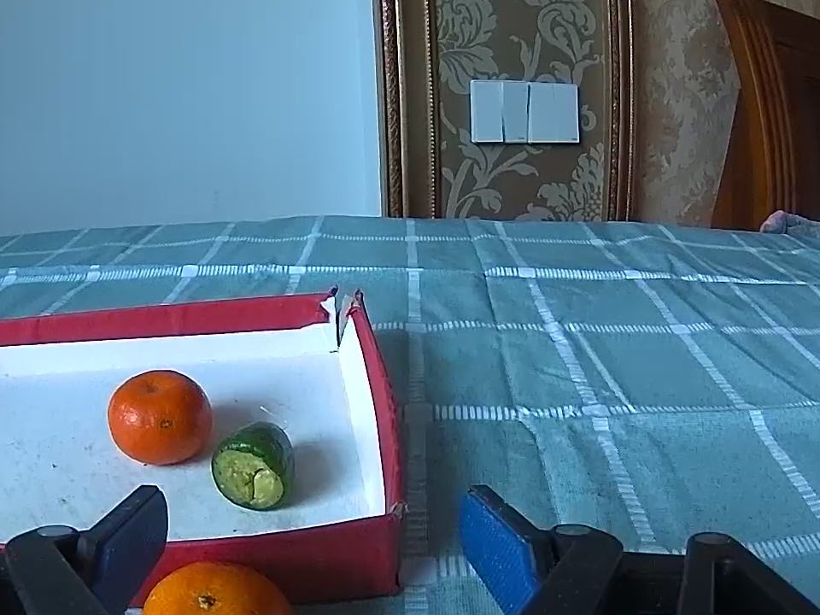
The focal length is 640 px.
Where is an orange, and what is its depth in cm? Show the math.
Pixel: (157, 413)
Endpoints: (108, 417), (212, 417)
Span in the image = 212 - 108 = 104 px
Actual span ≈ 4.5 cm
Distance = focal length × actual span / span in the image = 640 × 4.5 / 104 = 27.7 cm
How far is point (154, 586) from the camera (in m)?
0.167
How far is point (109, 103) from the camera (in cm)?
82.2
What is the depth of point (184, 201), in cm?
89.2
